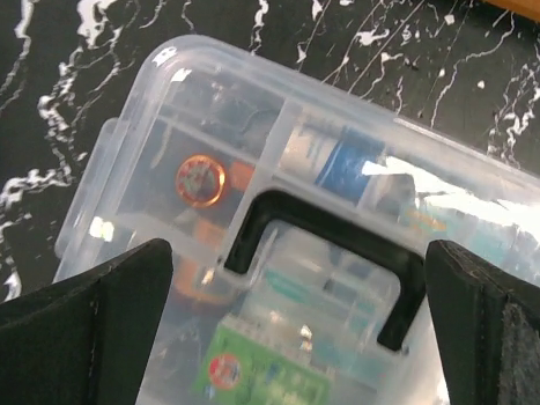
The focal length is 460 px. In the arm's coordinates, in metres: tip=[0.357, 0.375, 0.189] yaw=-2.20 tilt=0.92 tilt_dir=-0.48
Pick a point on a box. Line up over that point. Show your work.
Box: at (300, 200)
Spot straight below the gripper: (315, 240)
Gap right in the image ~ -0.007 m
Gap up in the image ~ 0.016 m
Image right, in the arm's axes = (cos(yaw), sin(yaw)) = (cos(-2.20), sin(-2.20)) = (-0.589, -0.808)
Image up, in the arm's axes = (-sin(yaw), cos(yaw)) = (0.808, -0.589)
Move = gap right * image right + gap up * image up = -0.007 * (-0.589, -0.808) + 0.016 * (0.808, -0.589) = (0.017, -0.004) m
Target = tip + move = (0.357, 0.375) + (0.017, -0.004) = (0.374, 0.371) m
Distance to move = sqrt(0.017**2 + (-0.004)**2) = 0.017 m
Lined up before the move (within 0.02 m)? 0.017 < 0.02, so yes
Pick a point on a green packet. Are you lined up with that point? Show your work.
Green packet: at (266, 382)
Spot straight below the gripper: (315, 240)
Gap right in the image ~ -0.022 m
Gap up in the image ~ -0.061 m
Image right, in the arm's axes = (cos(yaw), sin(yaw)) = (cos(-2.20), sin(-2.20)) = (-0.589, -0.808)
Image up, in the arm's axes = (-sin(yaw), cos(yaw)) = (0.808, -0.589)
Move = gap right * image right + gap up * image up = -0.022 * (-0.589, -0.808) + (-0.061) * (0.808, -0.589) = (-0.036, 0.054) m
Target = tip + move = (0.357, 0.375) + (-0.036, 0.054) = (0.321, 0.429) m
Distance to move = sqrt((-0.036)**2 + 0.054**2) = 0.065 m
Lined up (within 0.02 m)? 0.065 >= 0.02, so no
